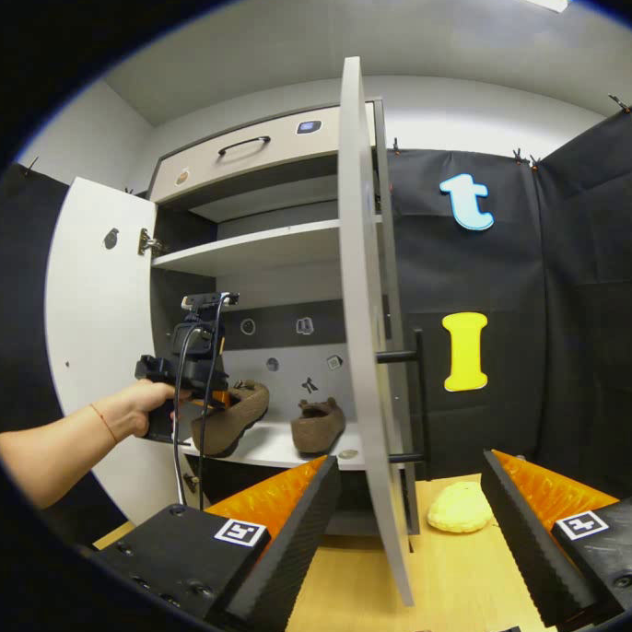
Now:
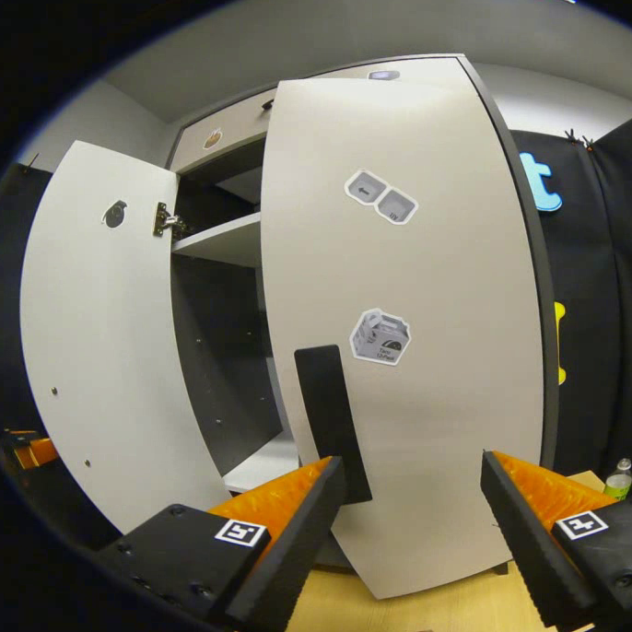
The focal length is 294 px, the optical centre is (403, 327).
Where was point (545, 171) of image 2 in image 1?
[482, 192]
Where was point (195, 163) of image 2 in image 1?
[170, 196]
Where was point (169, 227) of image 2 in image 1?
[149, 247]
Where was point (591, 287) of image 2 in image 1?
[519, 300]
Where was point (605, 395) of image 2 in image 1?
[531, 399]
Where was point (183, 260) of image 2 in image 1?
[159, 272]
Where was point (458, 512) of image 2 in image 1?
hidden
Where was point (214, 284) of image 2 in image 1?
[181, 291]
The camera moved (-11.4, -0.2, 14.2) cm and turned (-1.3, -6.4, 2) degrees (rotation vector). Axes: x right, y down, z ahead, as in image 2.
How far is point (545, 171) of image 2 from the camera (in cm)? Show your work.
In image 1: (482, 192)
Lens distortion: too large to triangulate
Depth ≈ 88.6 cm
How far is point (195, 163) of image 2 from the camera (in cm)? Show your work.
In image 1: (170, 196)
Lens distortion: too large to triangulate
Depth ≈ 31.1 cm
